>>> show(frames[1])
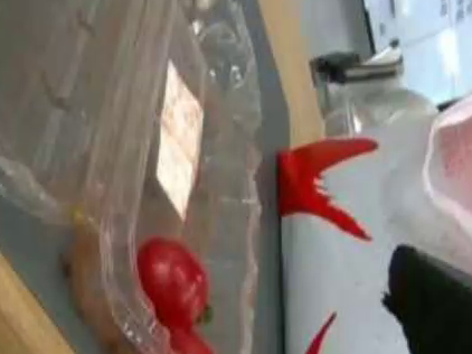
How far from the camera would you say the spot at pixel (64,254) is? The image puts the spot at pixel (64,254) at a depth of 0.167 metres.
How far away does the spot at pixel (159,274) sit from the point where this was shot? The range from the camera to the spot at pixel (159,274) is 0.182 metres.
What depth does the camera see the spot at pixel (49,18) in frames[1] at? The spot at pixel (49,18) in frames[1] has a depth from the camera of 0.181 metres.
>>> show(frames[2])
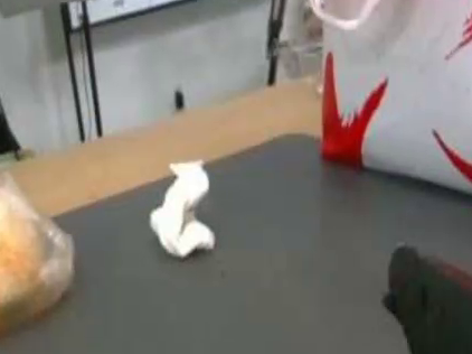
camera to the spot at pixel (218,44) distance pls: The spot at pixel (218,44) has a depth from the camera of 3.864 metres.
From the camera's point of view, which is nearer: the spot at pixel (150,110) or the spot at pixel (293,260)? Of the spot at pixel (293,260) and the spot at pixel (150,110), the one nearer the lens is the spot at pixel (293,260).
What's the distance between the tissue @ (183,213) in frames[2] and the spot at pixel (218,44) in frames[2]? Taking depth into account, the tissue @ (183,213) in frames[2] and the spot at pixel (218,44) in frames[2] are 3.510 metres apart.
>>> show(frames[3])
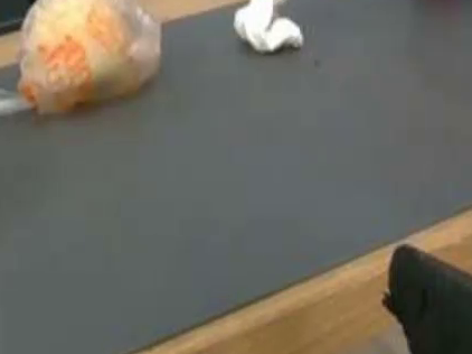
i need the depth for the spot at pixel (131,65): Looking through the camera, the spot at pixel (131,65) is about 0.369 metres away.
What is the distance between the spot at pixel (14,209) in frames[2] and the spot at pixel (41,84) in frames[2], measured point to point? distance from the spot at pixel (14,209) in frames[2] to the spot at pixel (41,84) in frames[2] is roughly 3.042 metres
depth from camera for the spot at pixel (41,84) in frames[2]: The estimated depth of the spot at pixel (41,84) in frames[2] from the camera is 3.192 metres.
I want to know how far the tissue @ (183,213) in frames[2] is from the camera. Looking through the camera, the tissue @ (183,213) in frames[2] is about 0.424 metres away.
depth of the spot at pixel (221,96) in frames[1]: Judging by eye, the spot at pixel (221,96) in frames[1] is 0.297 metres from the camera.
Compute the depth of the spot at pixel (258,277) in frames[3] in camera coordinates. In camera coordinates, the spot at pixel (258,277) in frames[3] has a depth of 0.203 metres.
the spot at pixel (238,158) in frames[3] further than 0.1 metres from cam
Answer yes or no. yes
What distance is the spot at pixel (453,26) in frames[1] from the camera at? The estimated depth of the spot at pixel (453,26) in frames[1] from the camera is 3.686 metres.
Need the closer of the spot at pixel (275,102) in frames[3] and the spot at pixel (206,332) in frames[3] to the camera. Between the spot at pixel (275,102) in frames[3] and the spot at pixel (206,332) in frames[3], the one more in the foreground is the spot at pixel (206,332) in frames[3].
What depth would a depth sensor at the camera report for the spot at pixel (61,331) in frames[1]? The image puts the spot at pixel (61,331) in frames[1] at a depth of 0.160 metres.
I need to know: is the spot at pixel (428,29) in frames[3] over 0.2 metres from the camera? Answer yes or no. yes
